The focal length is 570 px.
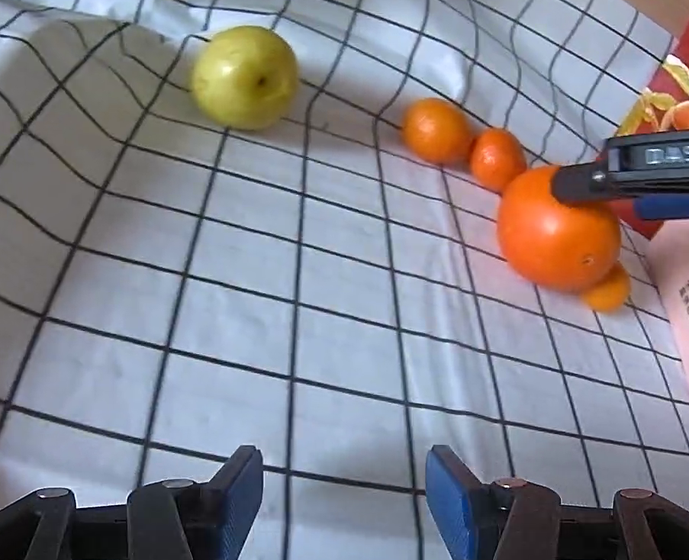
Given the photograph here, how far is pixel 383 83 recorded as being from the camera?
0.367 meters

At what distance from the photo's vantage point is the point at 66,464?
0.151 metres

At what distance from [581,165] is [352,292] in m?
0.121

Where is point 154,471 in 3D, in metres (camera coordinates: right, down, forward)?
(-0.059, 0.058, 0.162)

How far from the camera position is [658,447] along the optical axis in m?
0.264

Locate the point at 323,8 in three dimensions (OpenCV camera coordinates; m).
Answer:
(-0.014, -0.188, 0.365)

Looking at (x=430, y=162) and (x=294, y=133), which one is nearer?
(x=294, y=133)

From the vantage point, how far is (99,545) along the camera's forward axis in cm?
8.0

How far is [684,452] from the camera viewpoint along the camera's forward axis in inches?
10.65

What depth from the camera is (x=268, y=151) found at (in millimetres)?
309

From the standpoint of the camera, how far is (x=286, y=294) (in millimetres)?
238

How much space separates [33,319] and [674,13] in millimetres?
529

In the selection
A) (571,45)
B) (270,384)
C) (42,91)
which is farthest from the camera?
(571,45)

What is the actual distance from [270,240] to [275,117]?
8.5 cm

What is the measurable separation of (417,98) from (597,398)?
0.743ft

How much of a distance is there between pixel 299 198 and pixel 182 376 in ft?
0.419

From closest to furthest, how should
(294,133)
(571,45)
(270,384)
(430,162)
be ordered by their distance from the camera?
(270,384)
(294,133)
(430,162)
(571,45)

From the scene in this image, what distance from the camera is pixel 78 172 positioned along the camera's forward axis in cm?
23.3

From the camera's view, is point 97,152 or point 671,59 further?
point 671,59

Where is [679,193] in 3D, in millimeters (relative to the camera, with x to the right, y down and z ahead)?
(140, -38, 209)

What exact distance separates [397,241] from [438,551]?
162mm

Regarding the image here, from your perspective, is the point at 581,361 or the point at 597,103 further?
the point at 597,103

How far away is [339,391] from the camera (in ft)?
0.696
